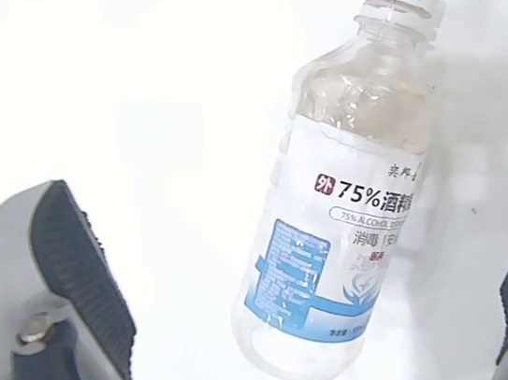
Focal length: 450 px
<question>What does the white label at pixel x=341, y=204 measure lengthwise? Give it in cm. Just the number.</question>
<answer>8.7</answer>
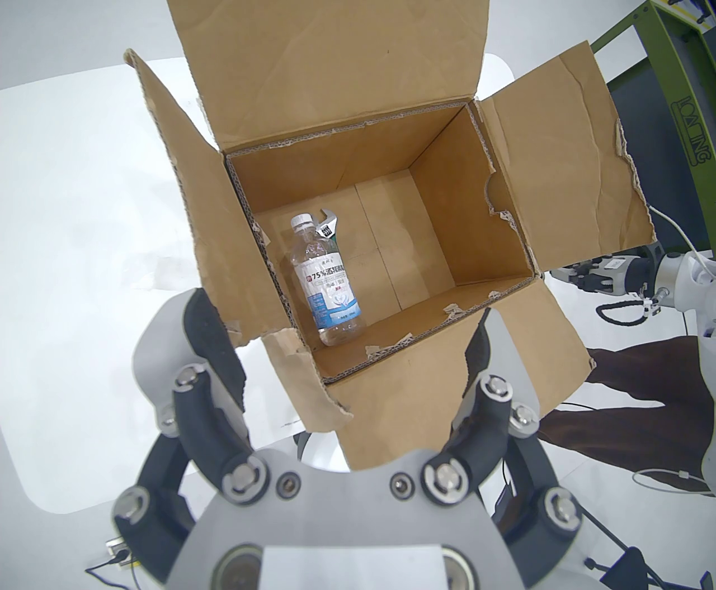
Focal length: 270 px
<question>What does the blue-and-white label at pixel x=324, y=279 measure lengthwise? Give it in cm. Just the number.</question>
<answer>9.0</answer>
